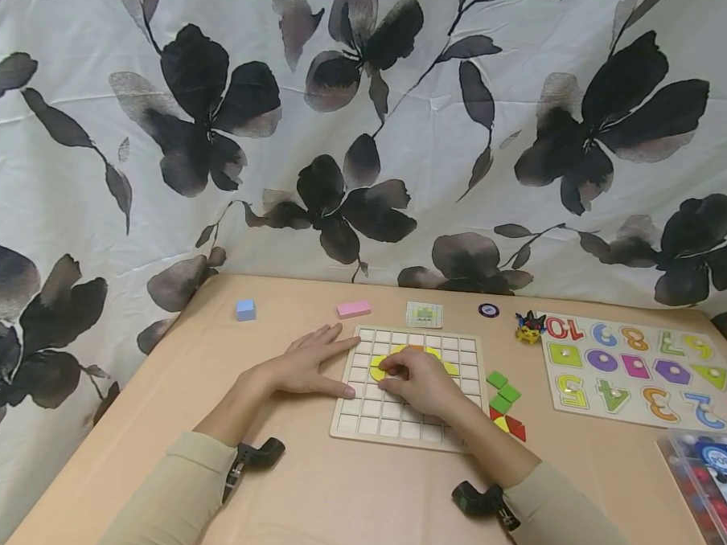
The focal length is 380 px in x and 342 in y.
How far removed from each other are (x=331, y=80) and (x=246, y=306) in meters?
0.442

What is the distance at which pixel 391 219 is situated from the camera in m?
0.659

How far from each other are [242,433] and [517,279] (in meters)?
0.556

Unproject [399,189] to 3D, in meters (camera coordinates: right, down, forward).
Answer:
(0.060, -0.151, 0.618)

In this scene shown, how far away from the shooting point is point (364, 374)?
598 mm

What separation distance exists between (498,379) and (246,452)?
381mm

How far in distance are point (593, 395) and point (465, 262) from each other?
1.042ft

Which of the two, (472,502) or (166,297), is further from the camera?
(166,297)

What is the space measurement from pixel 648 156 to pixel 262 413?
2.262 feet

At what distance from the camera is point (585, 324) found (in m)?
0.682

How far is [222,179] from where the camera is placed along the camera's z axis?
0.631 m

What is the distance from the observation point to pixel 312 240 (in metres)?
0.725

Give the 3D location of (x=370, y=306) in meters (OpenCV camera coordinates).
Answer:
(0.015, 0.072, 0.725)

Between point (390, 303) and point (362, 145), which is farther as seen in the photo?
point (390, 303)

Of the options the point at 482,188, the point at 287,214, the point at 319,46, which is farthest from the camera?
the point at 287,214

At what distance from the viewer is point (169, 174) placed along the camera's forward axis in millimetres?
545

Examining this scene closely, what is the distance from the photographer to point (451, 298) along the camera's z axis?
75.0 centimetres

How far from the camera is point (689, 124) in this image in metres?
0.492

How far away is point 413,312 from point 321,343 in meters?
0.192

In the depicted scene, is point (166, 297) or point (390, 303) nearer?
point (166, 297)

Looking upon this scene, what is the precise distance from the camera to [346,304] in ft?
2.389

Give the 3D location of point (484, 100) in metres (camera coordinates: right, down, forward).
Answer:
(0.166, -0.261, 0.509)

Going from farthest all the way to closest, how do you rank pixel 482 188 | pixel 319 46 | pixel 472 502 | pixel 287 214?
1. pixel 287 214
2. pixel 482 188
3. pixel 319 46
4. pixel 472 502
